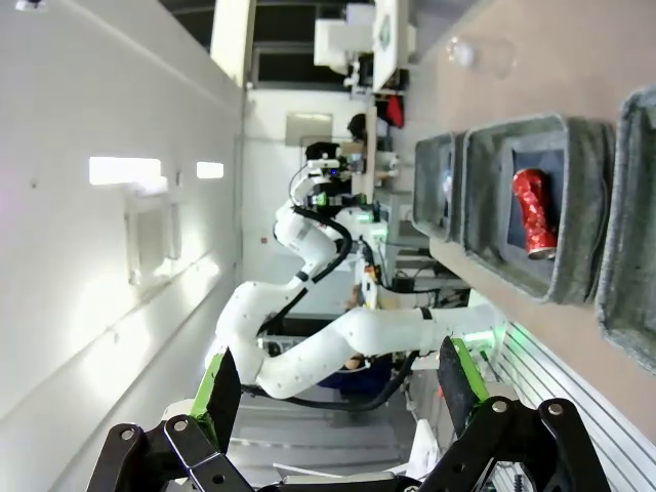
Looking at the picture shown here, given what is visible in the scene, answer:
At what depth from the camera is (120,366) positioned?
2.26 meters

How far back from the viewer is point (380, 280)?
250.5 centimetres

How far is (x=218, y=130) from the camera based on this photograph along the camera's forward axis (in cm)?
445.3

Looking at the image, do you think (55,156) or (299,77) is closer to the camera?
(55,156)

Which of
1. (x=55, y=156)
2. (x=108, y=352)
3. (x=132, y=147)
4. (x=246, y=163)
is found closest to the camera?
(x=55, y=156)

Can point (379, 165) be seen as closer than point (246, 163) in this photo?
Yes

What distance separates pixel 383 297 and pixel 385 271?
0.766 feet

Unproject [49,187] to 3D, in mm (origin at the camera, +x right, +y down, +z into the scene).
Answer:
(-1440, -355, 1557)

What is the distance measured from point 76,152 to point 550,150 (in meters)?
2.24

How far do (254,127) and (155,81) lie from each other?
303.3 cm

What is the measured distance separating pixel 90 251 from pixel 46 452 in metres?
1.23

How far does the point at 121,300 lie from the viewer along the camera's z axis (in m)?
2.35

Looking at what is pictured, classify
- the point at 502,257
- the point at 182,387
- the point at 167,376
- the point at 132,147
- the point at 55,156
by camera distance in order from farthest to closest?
1. the point at 182,387
2. the point at 167,376
3. the point at 132,147
4. the point at 55,156
5. the point at 502,257

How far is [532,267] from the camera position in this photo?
0.51m

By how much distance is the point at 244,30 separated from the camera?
198.41 inches

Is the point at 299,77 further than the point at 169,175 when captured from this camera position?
Yes

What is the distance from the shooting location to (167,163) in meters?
3.07

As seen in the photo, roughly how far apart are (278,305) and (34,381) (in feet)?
4.83

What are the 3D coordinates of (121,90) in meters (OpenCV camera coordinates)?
(-1.417, -1.141, 2.157)

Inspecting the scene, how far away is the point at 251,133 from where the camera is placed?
5.63 meters

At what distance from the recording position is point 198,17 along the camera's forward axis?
4899 mm

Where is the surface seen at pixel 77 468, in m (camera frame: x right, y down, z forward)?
(-1.481, 1.275, 1.607)

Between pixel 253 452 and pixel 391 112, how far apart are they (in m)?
4.93
